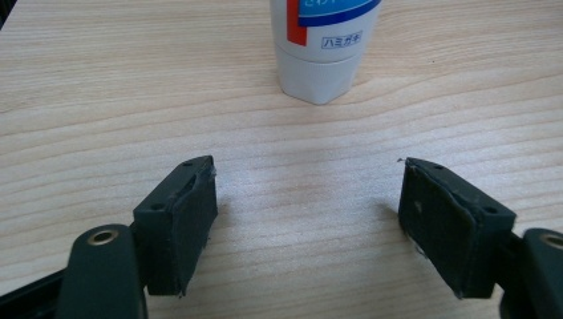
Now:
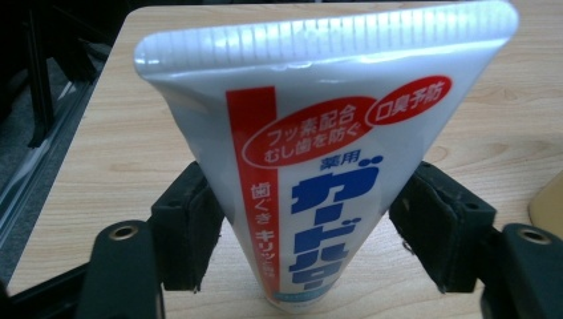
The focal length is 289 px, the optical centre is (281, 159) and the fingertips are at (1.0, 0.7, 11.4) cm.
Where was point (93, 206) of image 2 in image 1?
[66, 23]
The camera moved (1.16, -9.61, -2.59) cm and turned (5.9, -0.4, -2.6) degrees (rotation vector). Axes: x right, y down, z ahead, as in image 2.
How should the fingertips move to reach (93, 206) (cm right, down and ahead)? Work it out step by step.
Same point in image 1: (66, 23)
Lens distortion: small
Without the rotation = (66, 23) rotated by (-5.9, 0.4, 2.6) degrees = (84, 49)
Disparity in y = 49 - 206 = -157 px
Pixels from centre = 49 - 159 = -110 px
Depth = (focal length · move down - pixels from centre · move ahead) / disparity = (289 · (-9.61) - (-110) · (-2.59)) / (-157) = (-2777.29 - 284.9) / (-157) = -3062.19 / (-157) = 19.5 cm
Right of the camera = (x - centre x) · depth / focal length = (93 - 281) · 19.5 / 289 = -12.7 cm
Down from the camera = (y - centre y) · depth / focal length = (206 - 159) · 19.5 / 289 = 3.2 cm
Offset = (right, down, depth) - fingertips = (-12.7, 3.2, 19.5) - (1.0, 0.7, 11.4) = (-13.7, 2.5, 8.1) cm
Between the fingers? no
